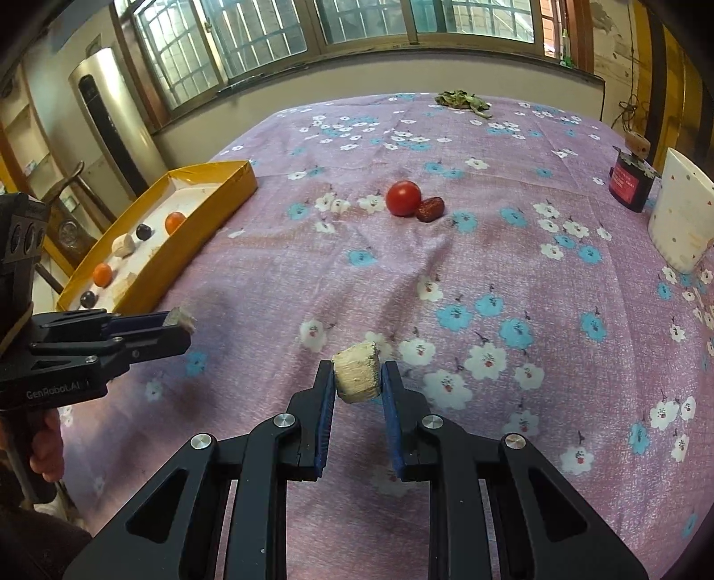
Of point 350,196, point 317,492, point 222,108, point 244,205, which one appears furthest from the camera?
point 222,108

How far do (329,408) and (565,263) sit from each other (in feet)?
0.65

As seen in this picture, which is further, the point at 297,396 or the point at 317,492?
the point at 317,492

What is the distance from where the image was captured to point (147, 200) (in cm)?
35.6

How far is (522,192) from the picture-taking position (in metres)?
0.22

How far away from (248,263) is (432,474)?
0.727 feet

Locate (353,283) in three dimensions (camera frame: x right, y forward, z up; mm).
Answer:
(-1, 189, 10)

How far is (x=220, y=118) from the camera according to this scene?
4.094 feet

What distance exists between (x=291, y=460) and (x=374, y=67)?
1.36 m

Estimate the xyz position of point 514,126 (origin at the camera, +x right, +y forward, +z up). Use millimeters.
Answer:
(267, 334, 287)

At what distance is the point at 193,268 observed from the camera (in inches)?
9.88

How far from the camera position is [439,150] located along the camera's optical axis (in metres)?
0.30

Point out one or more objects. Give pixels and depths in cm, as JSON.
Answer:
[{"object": "red tomato", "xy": [404, 198], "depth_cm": 21.2}, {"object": "dark date", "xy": [430, 208], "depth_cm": 20.9}, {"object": "pale chunk", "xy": [357, 377], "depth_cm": 10.8}]

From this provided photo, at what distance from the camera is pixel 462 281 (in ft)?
0.58

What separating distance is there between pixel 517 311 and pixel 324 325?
0.12 meters

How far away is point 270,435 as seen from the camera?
0.07m

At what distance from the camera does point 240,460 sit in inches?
2.46

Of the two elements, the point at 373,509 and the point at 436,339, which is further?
the point at 436,339
